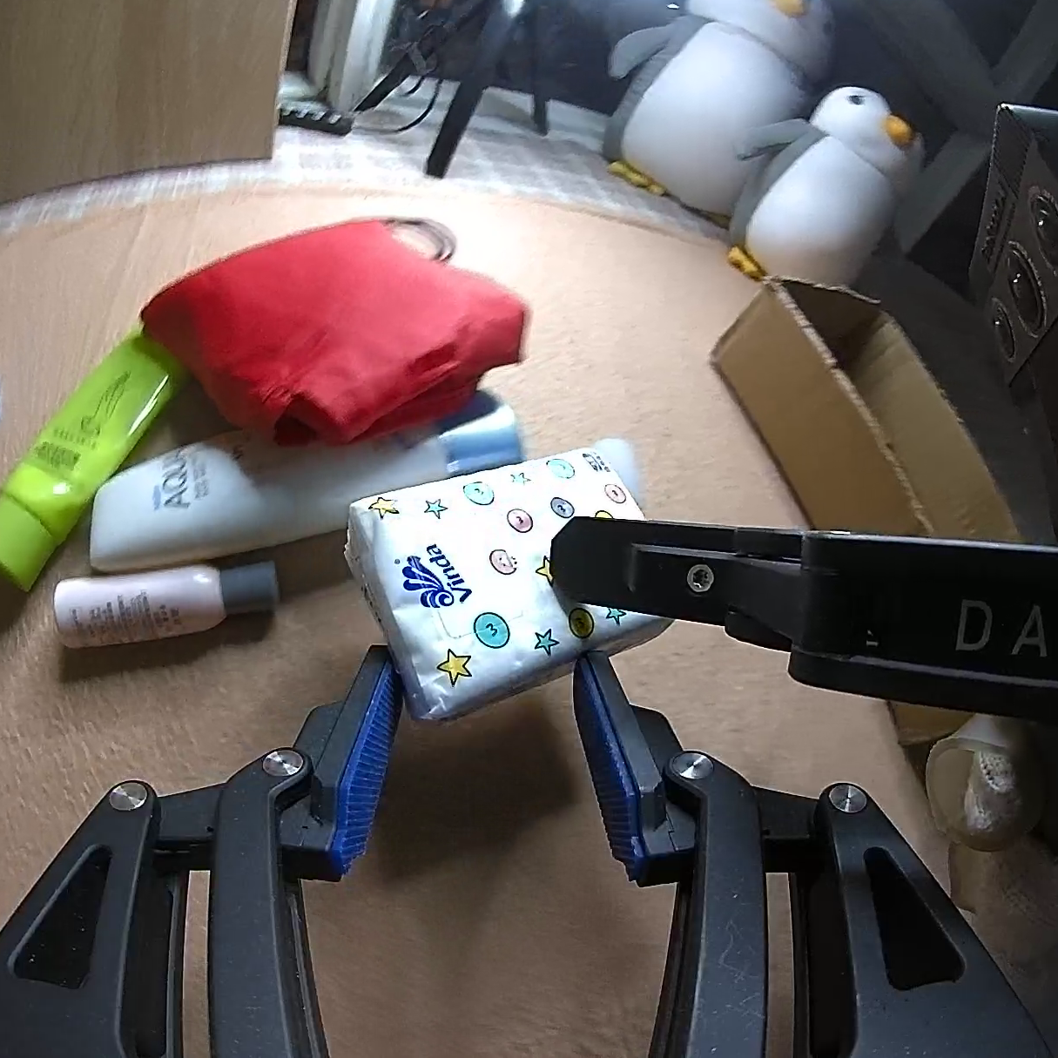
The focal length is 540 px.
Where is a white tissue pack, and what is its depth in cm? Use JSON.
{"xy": [486, 554], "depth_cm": 12.2}
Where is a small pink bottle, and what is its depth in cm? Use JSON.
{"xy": [155, 606], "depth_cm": 12.8}
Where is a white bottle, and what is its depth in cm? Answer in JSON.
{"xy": [225, 510], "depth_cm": 13.7}
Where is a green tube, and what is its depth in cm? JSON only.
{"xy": [68, 458], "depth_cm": 13.6}
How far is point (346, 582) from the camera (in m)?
0.17
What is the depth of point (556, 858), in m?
0.14
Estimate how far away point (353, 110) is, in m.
0.34
